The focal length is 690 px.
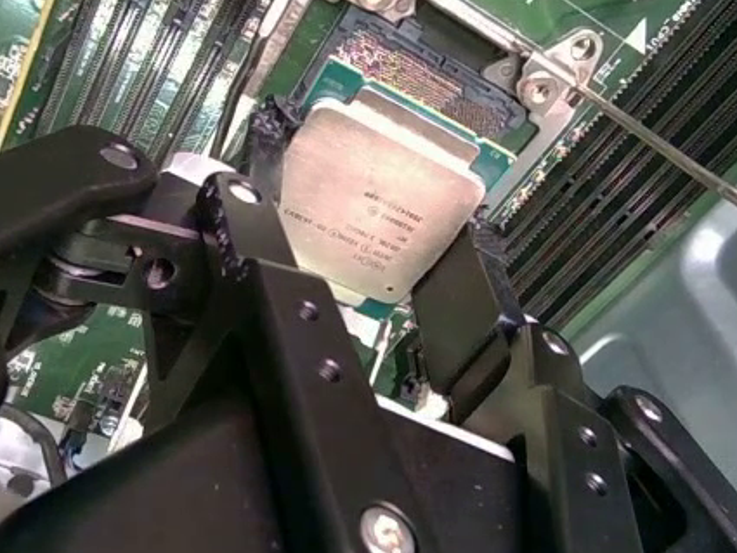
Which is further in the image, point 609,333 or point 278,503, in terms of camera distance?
point 609,333

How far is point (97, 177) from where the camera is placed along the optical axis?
0.10m

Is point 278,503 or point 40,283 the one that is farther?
point 40,283

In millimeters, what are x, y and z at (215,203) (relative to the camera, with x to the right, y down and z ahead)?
(-24, -12, 107)

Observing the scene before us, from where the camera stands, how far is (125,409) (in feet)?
0.74

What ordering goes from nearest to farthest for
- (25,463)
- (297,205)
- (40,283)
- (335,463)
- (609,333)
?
(335,463) → (40,283) → (297,205) → (609,333) → (25,463)

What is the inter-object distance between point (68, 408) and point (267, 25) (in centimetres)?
14.9

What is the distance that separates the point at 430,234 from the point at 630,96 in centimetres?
6.6

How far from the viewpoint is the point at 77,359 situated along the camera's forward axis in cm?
21.4

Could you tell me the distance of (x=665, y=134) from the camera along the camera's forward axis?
0.579 feet

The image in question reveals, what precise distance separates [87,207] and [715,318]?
16.0 centimetres

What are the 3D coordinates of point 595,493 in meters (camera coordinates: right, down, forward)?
(0.028, 0.027, 0.088)

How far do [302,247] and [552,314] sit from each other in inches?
3.76

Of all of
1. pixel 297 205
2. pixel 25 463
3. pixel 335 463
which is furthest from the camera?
pixel 25 463

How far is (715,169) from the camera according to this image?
0.602ft

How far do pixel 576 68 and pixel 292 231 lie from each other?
0.08 m

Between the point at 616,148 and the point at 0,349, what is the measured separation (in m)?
0.16

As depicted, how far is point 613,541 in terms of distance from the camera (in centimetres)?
8.2

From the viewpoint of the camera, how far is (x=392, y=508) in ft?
0.22

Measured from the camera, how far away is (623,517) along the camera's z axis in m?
0.09

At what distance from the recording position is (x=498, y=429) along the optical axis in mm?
110

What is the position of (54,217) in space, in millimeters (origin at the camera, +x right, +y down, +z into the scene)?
(-41, -8, 85)

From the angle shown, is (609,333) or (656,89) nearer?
(656,89)
